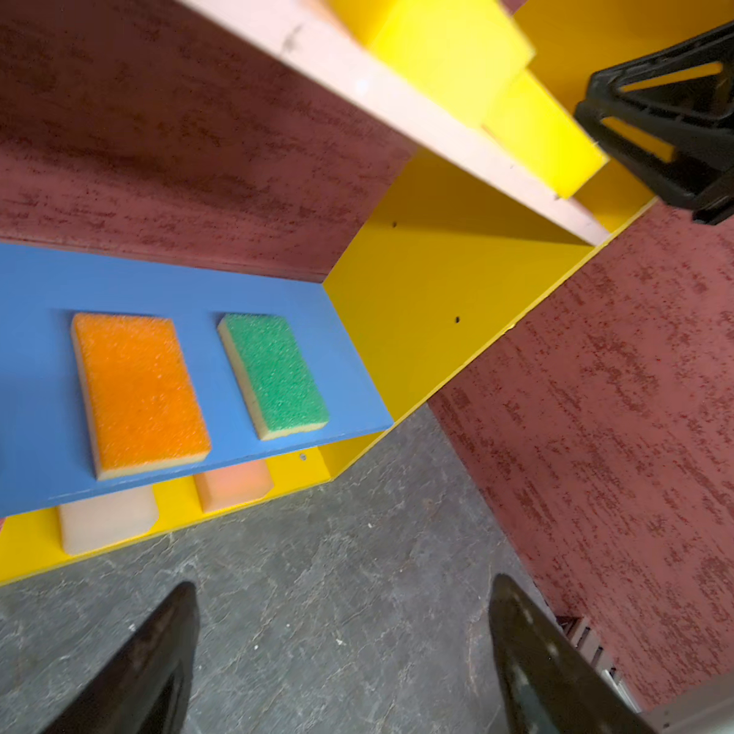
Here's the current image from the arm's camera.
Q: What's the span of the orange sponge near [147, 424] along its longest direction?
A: 11.7 cm
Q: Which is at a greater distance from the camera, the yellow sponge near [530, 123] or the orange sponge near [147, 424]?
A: the orange sponge
